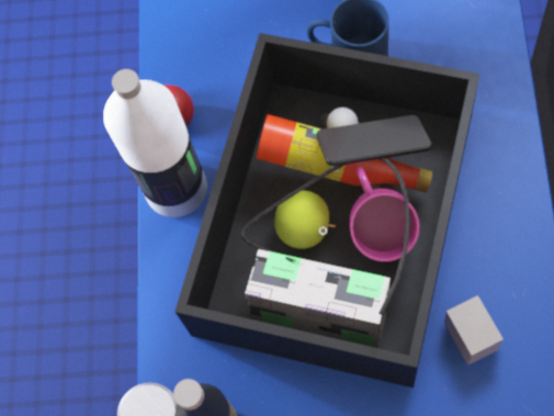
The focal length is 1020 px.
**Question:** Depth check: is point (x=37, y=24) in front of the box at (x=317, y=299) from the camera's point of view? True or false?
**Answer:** false

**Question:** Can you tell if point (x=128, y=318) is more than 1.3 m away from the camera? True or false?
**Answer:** true

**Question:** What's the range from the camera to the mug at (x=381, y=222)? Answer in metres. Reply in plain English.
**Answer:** 1.34 m, roughly.

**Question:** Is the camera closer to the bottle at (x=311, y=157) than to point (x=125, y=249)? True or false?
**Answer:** true

